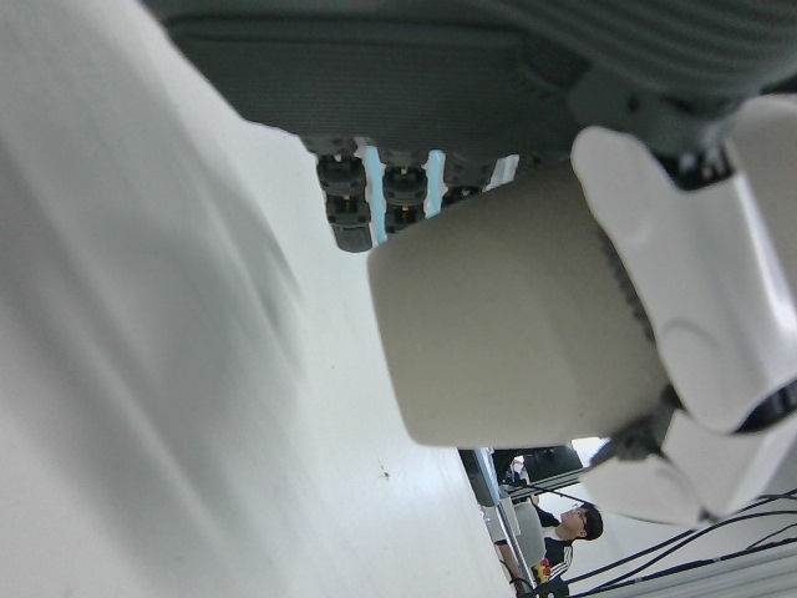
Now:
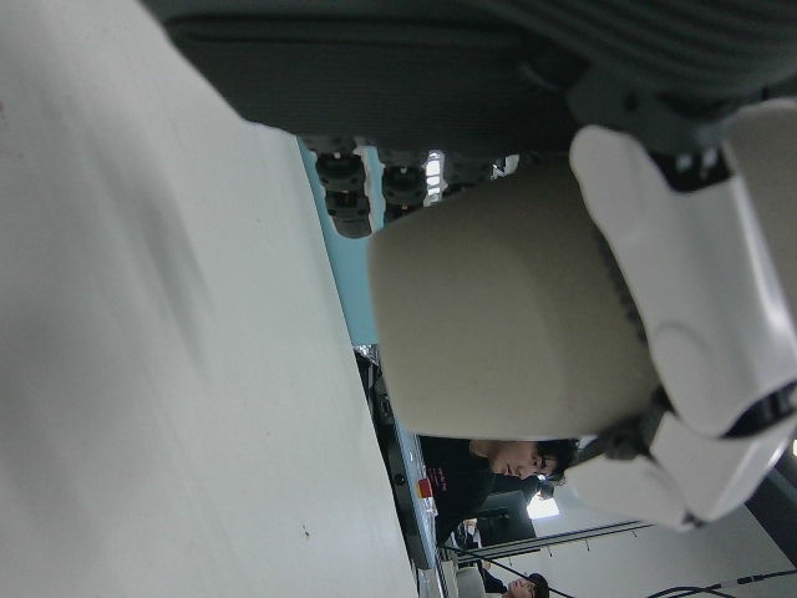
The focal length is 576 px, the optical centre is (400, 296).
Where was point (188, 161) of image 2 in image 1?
hidden
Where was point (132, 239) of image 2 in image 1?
[151, 132]
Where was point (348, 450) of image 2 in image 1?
hidden
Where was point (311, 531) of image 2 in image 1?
[390, 471]
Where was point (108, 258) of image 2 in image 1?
[126, 149]
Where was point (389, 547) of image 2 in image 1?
[457, 486]
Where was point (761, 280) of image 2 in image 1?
moved
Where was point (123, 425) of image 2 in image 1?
[178, 351]
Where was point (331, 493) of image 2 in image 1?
[401, 433]
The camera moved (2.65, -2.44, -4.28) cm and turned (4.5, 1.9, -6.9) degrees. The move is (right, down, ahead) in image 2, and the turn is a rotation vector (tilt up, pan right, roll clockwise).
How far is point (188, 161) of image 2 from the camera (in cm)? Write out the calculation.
In image 1: hidden, so can't triangulate
Depth by eye ≈ 29.6 cm
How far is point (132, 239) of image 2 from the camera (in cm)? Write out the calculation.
In image 1: (151, 132)
Lens distortion: small
Corrected for the turn = (151, 132) rotated by (-4.5, -1.9, 6.9) degrees = (152, 148)
Shift in y = 148 − 239 = -91 px
Pixels from centre = 148 − 296 = -148 px
Depth = (focal length × move down − pixels from centre × move ahead) / shift = (576 × (-2.44) − (-148) × (-4.28)) / (-91) = (-1405.44 − 633.44) / (-91) = -2038.88 / (-91) = 22.4 cm
